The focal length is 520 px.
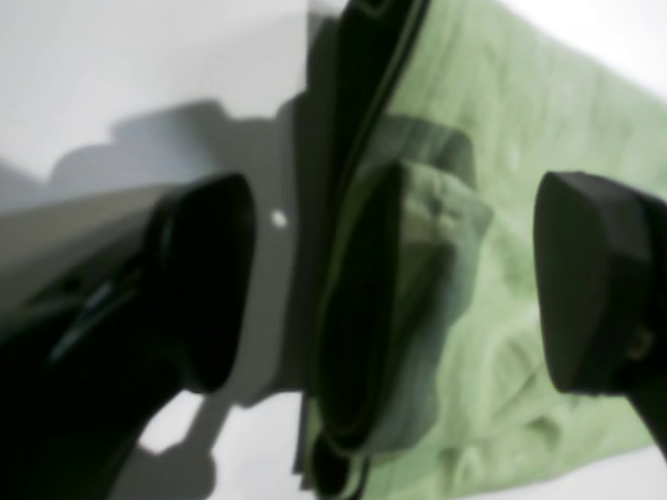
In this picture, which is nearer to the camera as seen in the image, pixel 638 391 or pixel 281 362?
pixel 638 391

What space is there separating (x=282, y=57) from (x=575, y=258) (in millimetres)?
86

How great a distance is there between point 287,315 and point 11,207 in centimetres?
6.3

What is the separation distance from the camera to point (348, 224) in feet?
0.414

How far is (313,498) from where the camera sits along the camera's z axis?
0.146m

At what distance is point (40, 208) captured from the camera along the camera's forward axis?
111mm

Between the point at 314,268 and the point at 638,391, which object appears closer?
the point at 638,391

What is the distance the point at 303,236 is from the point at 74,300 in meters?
0.070

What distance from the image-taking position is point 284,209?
0.439 feet

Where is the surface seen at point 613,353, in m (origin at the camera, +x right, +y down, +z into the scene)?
(0.043, 0.016, 0.074)

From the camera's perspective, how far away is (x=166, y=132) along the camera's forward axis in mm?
120

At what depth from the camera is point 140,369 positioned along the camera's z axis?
82mm

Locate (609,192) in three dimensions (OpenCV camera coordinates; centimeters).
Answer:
(4.4, -0.9, 7.6)

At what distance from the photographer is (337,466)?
0.137m

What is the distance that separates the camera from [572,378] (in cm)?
8.0

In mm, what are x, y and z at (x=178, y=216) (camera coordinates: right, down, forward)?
(-23, -5, 82)

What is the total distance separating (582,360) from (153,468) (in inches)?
3.97

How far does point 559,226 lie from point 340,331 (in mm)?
61

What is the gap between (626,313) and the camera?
7.0cm

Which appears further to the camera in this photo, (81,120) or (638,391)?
(81,120)

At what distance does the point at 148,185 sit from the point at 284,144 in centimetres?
3.3
